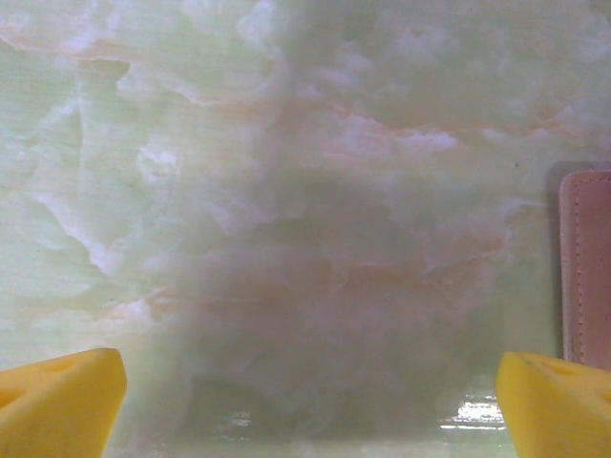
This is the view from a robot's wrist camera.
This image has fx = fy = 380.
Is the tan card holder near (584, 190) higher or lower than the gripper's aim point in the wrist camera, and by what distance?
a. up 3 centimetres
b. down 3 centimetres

a. up 3 centimetres

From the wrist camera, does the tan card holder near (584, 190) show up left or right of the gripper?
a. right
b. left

a. right

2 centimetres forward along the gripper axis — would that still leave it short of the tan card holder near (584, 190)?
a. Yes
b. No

a. Yes

